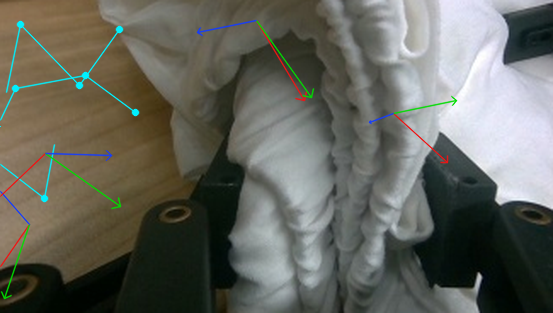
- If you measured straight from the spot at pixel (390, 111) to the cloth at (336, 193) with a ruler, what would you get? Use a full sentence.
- The spot at pixel (390, 111) and the cloth at (336, 193) sit about 2.3cm from each other.
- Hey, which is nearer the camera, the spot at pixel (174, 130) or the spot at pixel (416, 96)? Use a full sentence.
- For the spot at pixel (174, 130) versus the spot at pixel (416, 96), closer to the camera is the spot at pixel (416, 96).
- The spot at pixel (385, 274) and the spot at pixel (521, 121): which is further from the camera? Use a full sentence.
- Comparing the spot at pixel (521, 121) and the spot at pixel (385, 274), the more distant object is the spot at pixel (521, 121).
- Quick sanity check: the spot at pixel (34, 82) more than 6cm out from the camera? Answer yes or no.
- Yes
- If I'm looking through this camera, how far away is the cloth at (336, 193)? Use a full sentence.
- The cloth at (336, 193) lies at roughly 8.2cm from the camera.
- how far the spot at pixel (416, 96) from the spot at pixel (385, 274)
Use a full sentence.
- The vector from the spot at pixel (416, 96) to the spot at pixel (385, 274) has a length of 4.2cm.
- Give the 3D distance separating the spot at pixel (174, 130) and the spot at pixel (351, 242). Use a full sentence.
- Measured in 3D, the distance from the spot at pixel (174, 130) to the spot at pixel (351, 242) is 6.4cm.
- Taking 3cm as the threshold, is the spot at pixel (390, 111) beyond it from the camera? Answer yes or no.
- Yes
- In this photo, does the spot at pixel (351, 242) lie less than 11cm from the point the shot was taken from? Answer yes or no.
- Yes
